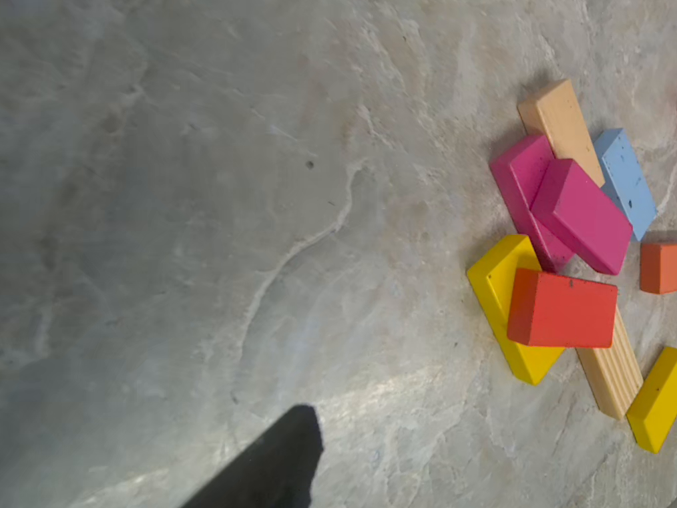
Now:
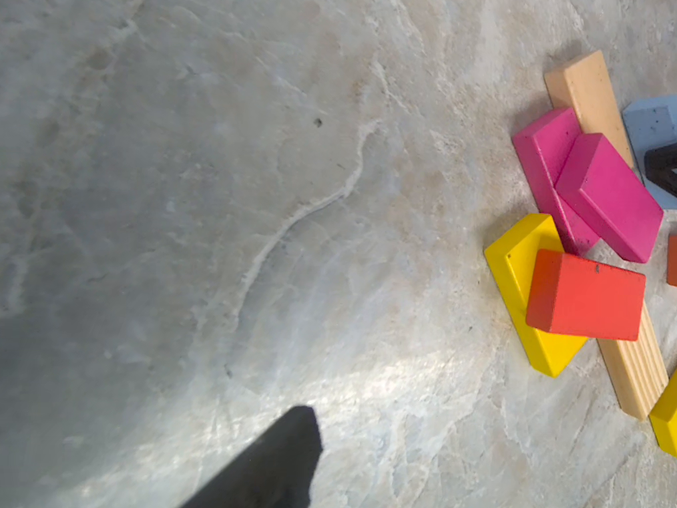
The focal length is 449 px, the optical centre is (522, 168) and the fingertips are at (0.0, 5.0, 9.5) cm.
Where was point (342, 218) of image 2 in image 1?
[334, 251]
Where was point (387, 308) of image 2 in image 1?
[378, 330]
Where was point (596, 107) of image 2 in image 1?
[567, 133]
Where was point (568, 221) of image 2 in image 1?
[544, 240]
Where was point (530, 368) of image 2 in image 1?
[512, 378]
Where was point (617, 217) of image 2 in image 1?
[589, 234]
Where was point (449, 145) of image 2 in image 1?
[432, 176]
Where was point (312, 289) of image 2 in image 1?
[309, 318]
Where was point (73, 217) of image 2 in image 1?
[91, 267]
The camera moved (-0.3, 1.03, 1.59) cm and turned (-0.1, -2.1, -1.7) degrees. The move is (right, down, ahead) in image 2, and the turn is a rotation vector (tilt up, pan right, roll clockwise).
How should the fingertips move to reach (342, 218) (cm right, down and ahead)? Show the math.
Same point in image 1: (334, 251)
Lens distortion: small, but non-square pixels can throw off triangulation
Estimated depth ≈ 15.0 cm
Right of the camera ≈ -6.0 cm
Down from the camera ≈ 1.5 cm
From the fingertips = (right, down, depth) - fingertips = (-6.0, 1.5, 15.0) - (0.0, 5.0, 9.5) = (-6.0, -3.5, 5.5) cm
Is that point where the fingertips would close? no
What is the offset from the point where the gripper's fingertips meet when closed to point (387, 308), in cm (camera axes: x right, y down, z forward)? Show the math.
Same point in image 1: (378, 330)
Lens distortion: small, but non-square pixels can throw off triangulation
Estimated depth ≈ 16.0 cm
Right of the camera ≈ -4.8 cm
Down from the camera ≈ 4.6 cm
From the fingertips = (right, down, depth) - fingertips = (-4.8, 4.6, 16.0) - (0.0, 5.0, 9.5) = (-4.8, -0.4, 6.5) cm
Is that point where the fingertips would close? no
